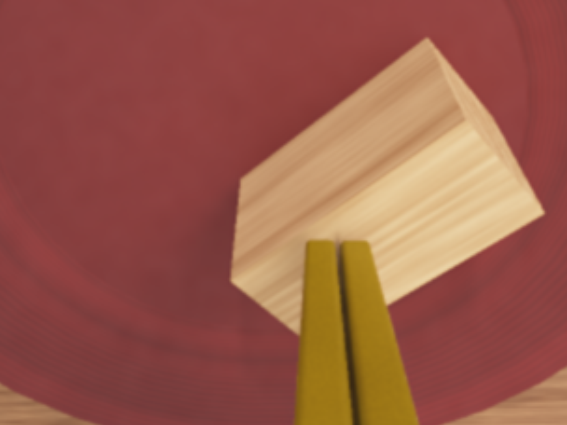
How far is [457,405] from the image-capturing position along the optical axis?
0.217 m

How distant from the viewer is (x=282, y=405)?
222 mm

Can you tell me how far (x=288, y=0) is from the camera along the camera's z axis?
0.146 meters

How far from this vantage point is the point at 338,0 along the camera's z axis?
0.146 metres

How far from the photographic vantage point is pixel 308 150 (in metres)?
0.158

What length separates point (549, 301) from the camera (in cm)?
19.2

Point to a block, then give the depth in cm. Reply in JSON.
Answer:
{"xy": [383, 187], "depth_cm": 12.8}

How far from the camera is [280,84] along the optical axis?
0.159m
